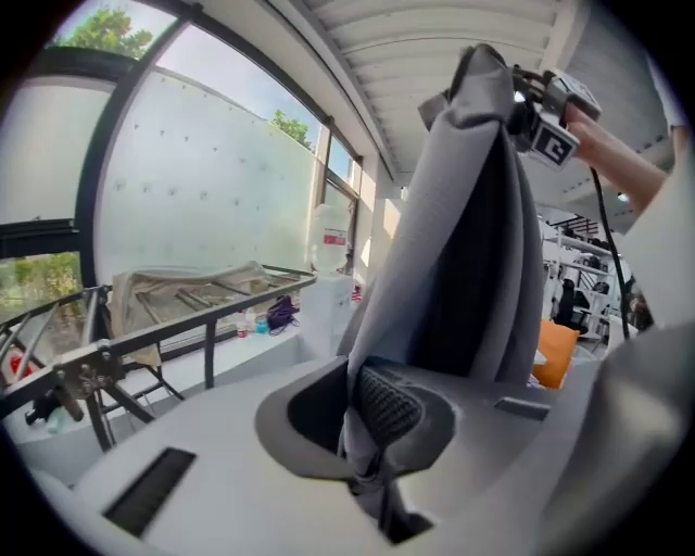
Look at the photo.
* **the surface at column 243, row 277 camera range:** 0.45 m
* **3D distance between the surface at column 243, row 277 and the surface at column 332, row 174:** 1.73 m
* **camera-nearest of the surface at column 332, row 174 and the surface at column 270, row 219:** the surface at column 270, row 219
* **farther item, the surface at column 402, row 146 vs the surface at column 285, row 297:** the surface at column 402, row 146
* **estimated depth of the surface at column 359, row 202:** 2.33 m
